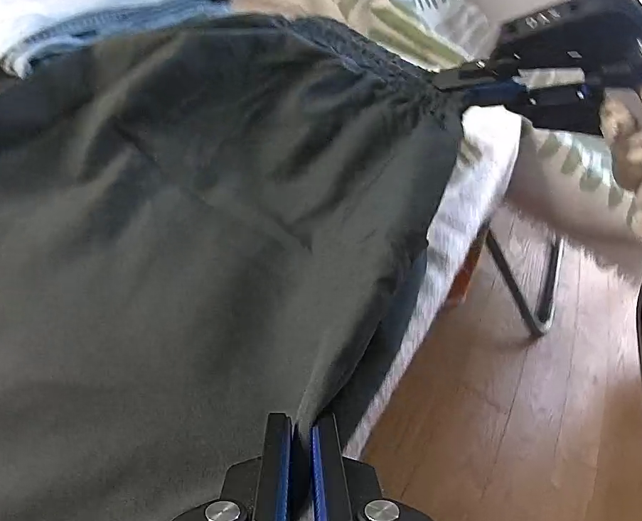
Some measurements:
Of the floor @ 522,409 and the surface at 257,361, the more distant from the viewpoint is the floor @ 522,409.
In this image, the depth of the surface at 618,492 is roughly 75.5 centimetres.
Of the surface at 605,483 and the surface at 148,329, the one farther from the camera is the surface at 605,483.
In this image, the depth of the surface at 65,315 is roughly 14.9 centimetres.
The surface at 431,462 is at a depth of 71.3 centimetres.
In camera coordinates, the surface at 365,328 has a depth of 13.6 centimetres.
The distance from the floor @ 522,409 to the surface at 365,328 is 87.5 centimetres.
